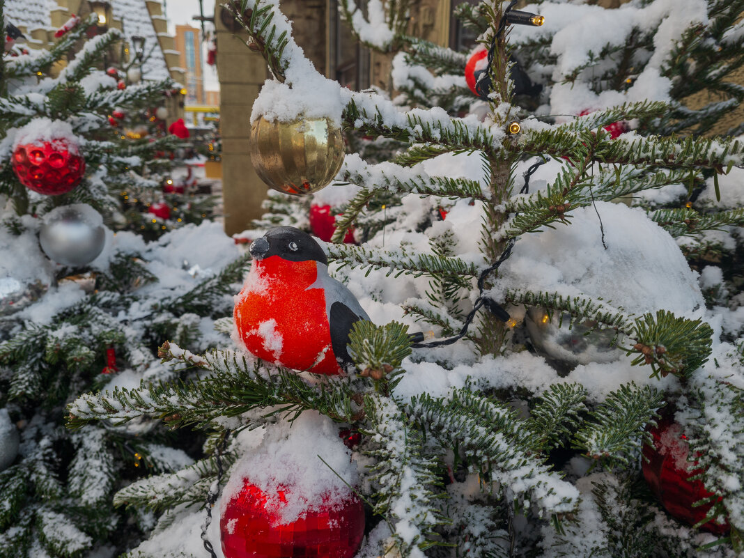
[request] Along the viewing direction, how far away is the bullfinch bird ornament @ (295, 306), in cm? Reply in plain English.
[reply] It's roughly 53.5 cm from the lens.
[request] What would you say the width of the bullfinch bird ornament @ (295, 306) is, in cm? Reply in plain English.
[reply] That'd be about 11.9 cm.
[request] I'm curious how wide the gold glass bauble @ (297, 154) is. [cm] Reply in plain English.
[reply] It's about 8.5 cm across.
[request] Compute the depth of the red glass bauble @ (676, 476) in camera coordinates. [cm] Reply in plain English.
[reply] The red glass bauble @ (676, 476) sits about 49.9 cm away.
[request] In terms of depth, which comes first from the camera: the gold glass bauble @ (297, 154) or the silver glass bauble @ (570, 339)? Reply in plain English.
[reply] The gold glass bauble is closest.
